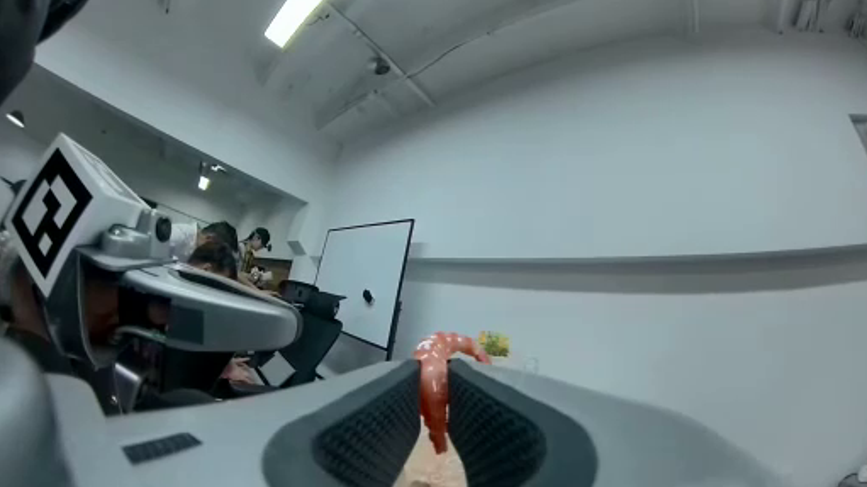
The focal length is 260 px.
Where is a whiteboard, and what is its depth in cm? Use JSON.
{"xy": [365, 257], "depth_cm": 177.5}
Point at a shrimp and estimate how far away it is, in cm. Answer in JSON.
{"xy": [436, 394], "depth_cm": 9.8}
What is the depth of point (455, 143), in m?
1.760
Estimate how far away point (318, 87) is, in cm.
218.8
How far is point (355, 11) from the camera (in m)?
1.389
